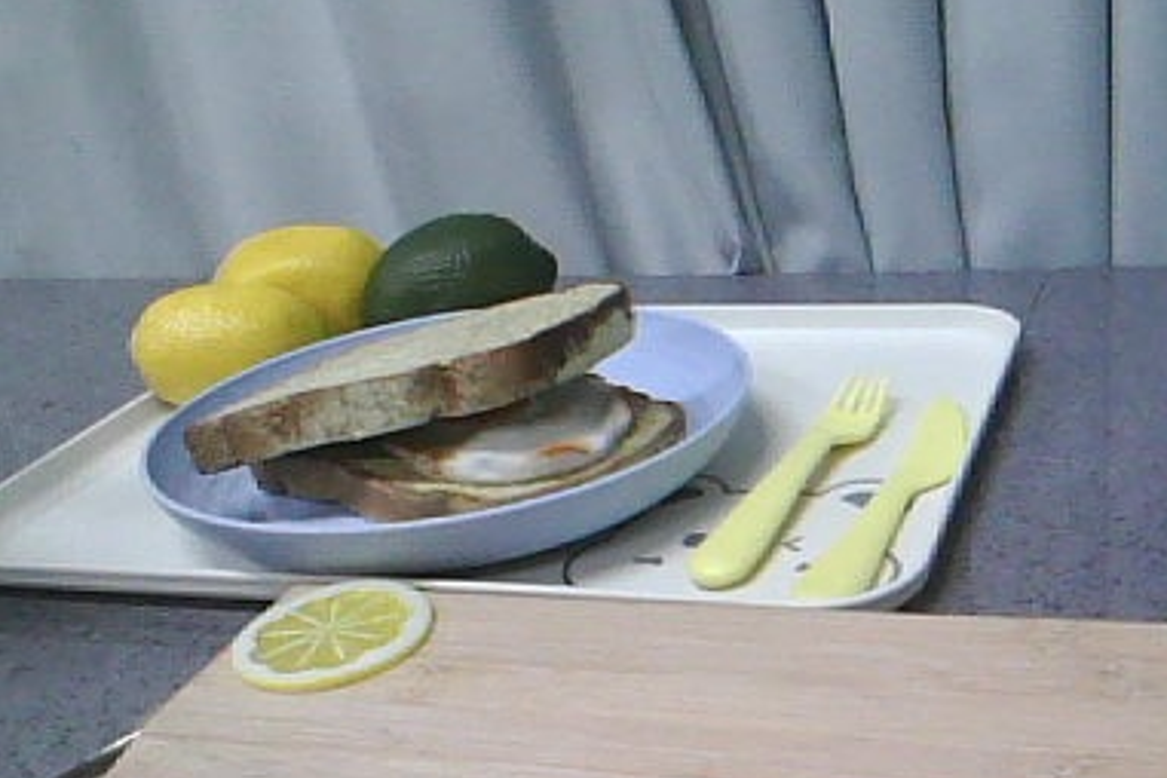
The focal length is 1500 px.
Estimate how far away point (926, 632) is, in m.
0.411
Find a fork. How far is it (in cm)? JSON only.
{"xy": [736, 546], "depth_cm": 48.4}
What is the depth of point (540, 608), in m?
0.451
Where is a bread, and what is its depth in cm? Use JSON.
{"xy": [464, 362], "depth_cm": 48.7}
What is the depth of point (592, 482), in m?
0.486
